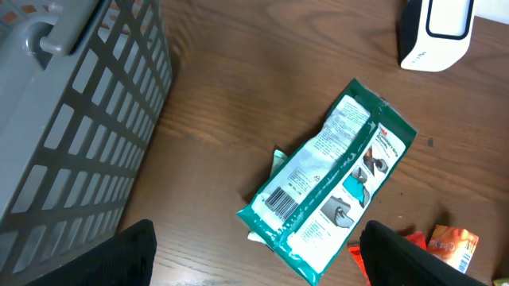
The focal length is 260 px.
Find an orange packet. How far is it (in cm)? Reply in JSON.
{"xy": [453, 242], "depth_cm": 35.0}
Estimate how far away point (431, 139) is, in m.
0.432
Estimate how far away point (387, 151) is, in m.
0.390
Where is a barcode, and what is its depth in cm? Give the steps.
Pixel: (280, 202)
Opposite edges: (270, 194), (291, 213)
Size in the image = √((291 − 270)² + (213 − 194)²) = 28 px
Actual size ≈ 3.6 cm
Distance from the camera = focal length × actual size / size in the image = 260 × 3.6 / 28 = 33.4 cm
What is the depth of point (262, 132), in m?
0.402
